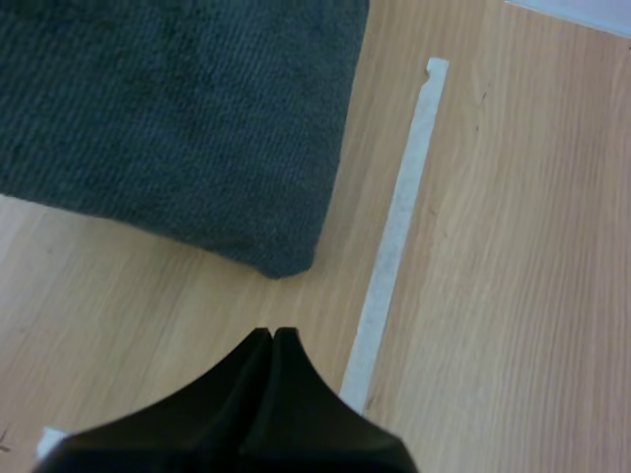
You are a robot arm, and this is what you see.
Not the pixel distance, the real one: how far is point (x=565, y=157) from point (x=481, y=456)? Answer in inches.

6.3

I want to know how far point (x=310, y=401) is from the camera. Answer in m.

0.072

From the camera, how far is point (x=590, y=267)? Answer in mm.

191

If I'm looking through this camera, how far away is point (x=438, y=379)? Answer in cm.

17.2

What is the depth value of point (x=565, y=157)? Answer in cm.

20.8

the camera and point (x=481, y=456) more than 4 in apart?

Yep

